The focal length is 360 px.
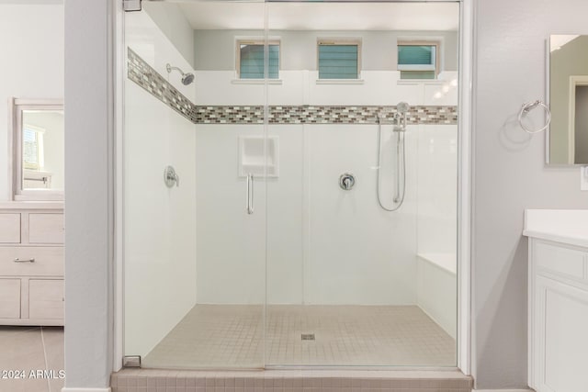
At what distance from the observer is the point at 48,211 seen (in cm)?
263

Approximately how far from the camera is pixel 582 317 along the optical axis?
1421 millimetres

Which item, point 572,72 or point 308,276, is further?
point 308,276

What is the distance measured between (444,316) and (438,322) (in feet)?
0.35

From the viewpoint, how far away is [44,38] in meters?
3.02

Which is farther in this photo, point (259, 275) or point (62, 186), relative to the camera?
point (62, 186)

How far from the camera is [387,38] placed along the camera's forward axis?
8.46ft

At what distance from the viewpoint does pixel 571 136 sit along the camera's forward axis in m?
1.76

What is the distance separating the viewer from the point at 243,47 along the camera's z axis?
7.03 feet

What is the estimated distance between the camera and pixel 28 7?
301cm

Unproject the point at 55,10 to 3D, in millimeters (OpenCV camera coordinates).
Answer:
(-1991, -1550, 3023)

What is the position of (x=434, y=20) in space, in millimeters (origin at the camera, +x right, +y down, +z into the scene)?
(854, -1070, 2207)

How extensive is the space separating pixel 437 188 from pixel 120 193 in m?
1.90

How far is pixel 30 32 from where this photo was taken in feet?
9.88

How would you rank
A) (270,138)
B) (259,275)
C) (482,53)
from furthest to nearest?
1. (270,138)
2. (259,275)
3. (482,53)

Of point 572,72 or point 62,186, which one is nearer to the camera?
point 572,72

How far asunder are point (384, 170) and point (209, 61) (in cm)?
146

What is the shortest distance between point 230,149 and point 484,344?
1692 mm

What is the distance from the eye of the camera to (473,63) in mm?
1746

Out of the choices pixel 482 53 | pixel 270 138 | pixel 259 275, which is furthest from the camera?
pixel 270 138

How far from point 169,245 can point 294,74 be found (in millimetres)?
1478

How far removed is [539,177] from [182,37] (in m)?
2.06

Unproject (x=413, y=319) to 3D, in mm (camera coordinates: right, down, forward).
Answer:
(816, 844, 2463)
